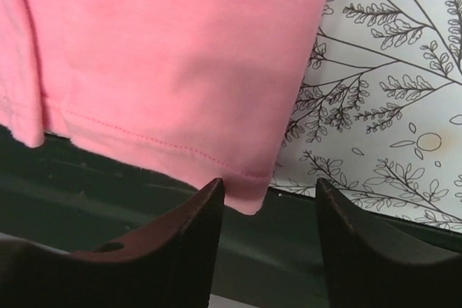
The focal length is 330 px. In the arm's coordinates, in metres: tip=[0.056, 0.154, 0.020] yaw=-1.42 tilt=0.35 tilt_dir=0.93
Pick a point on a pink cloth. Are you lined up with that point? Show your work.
Pink cloth: at (154, 50)
Going straight down, the gripper lands at: (269, 185)
Offset right in the image: about -0.046 m
Offset up in the image: about 0.058 m
Image right, in the arm's axes = (cos(yaw), sin(yaw)) = (cos(-1.42), sin(-1.42)) = (0.150, -0.989)
Image up, in the arm's axes = (-sin(yaw), cos(yaw)) = (0.989, 0.150)
Move = offset right * image right + offset up * image up = -0.046 * (0.150, -0.989) + 0.058 * (0.989, 0.150) = (0.050, 0.054) m
Target = tip + move = (0.056, 0.154) + (0.050, 0.054) = (0.106, 0.208) m
Distance to move = sqrt(0.050^2 + 0.054^2) = 0.074 m
Lined up (within 0.02 m)? 0.074 >= 0.02, so no
